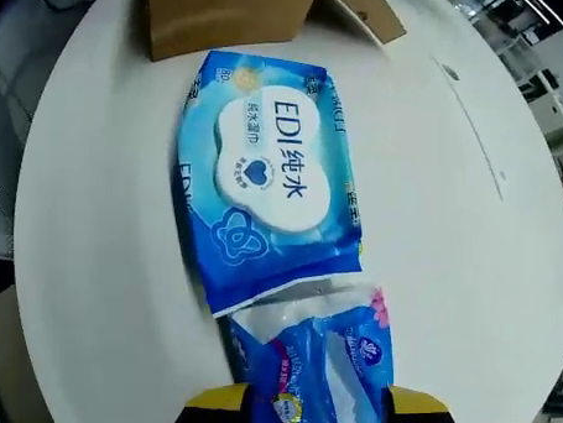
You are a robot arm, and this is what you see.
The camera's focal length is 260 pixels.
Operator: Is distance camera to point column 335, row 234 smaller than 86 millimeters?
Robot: nope
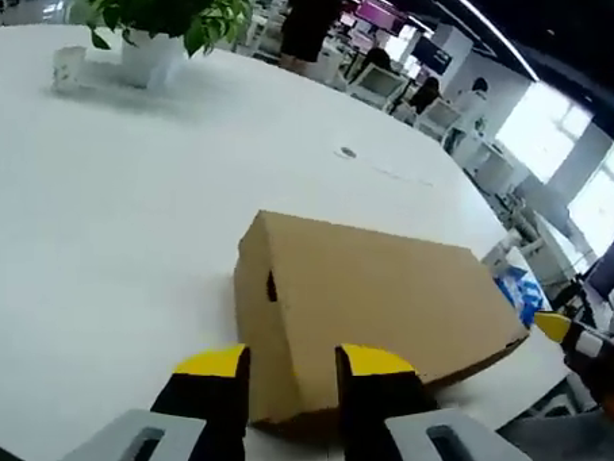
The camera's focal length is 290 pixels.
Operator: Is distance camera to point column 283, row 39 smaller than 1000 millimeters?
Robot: nope
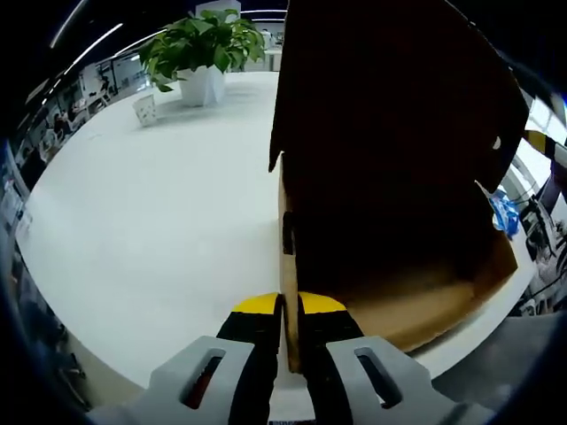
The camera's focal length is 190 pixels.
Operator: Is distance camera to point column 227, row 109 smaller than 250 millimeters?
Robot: nope
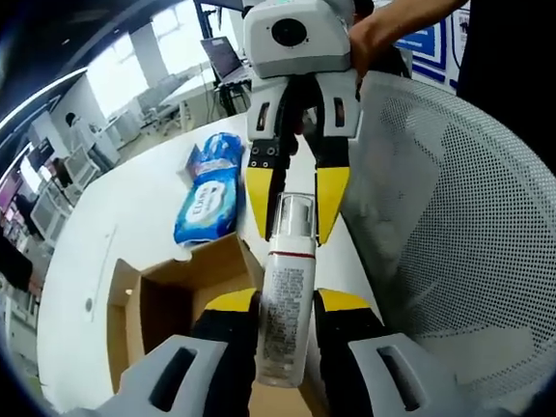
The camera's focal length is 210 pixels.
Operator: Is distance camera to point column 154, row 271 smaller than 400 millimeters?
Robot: yep
